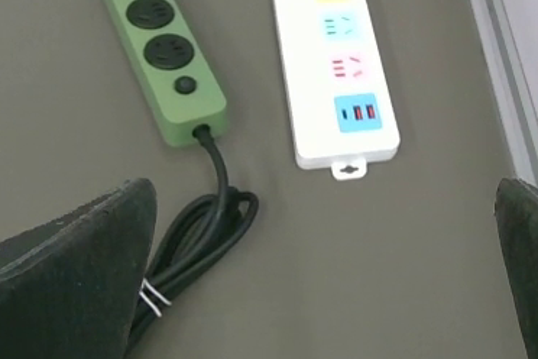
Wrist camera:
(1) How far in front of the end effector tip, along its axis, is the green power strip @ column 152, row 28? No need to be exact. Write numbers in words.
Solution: Ten inches
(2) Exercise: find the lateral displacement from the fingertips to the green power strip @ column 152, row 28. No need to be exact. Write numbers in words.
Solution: Left by five inches
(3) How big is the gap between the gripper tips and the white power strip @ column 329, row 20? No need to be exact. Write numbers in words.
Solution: Fourteen inches
